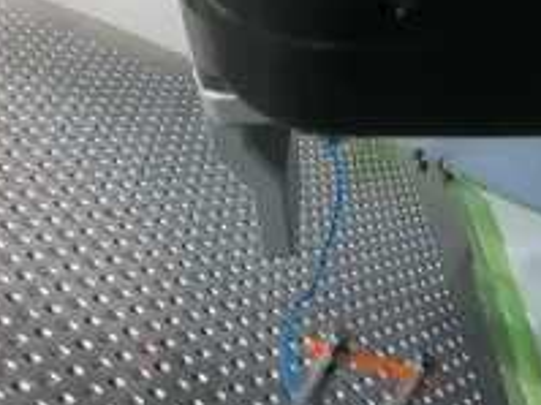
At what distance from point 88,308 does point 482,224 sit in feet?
1.455

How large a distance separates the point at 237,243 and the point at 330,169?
0.193 metres

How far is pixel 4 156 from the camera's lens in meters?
0.555

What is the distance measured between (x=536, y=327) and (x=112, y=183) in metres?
0.344

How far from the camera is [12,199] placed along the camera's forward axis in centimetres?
51.6

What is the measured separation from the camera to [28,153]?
1.871 feet

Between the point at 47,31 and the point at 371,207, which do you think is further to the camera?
the point at 47,31

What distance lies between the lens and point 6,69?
2.178 feet

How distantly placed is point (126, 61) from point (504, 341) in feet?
1.375

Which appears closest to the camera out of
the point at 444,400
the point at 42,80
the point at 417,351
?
the point at 444,400

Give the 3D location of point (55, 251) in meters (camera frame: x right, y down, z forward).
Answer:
(-0.121, 0.028, 0.492)

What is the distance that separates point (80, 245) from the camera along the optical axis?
0.503 meters

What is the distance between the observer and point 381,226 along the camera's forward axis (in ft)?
2.242

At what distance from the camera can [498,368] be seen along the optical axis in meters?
0.561

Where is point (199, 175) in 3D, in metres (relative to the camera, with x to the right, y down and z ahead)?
(-0.053, -0.021, 0.637)

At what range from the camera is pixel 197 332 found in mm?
472

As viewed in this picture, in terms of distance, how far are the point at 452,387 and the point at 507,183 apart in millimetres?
508

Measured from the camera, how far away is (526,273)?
0.718m

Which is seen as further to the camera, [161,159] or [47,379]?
[161,159]

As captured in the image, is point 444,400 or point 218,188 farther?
point 218,188

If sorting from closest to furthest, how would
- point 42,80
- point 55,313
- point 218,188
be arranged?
point 55,313, point 218,188, point 42,80

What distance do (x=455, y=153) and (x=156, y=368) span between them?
0.633 m

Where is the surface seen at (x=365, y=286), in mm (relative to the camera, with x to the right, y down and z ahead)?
(68, 61, 589)
